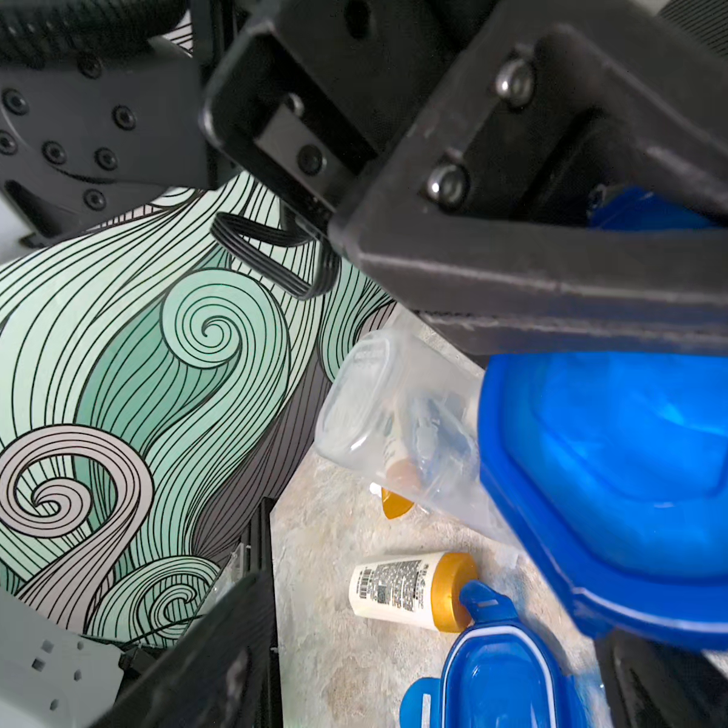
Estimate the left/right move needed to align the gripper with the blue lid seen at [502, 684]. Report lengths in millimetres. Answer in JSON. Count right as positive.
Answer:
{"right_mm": 41}
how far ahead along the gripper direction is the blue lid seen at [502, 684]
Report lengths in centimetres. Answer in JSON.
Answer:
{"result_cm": 5.9}
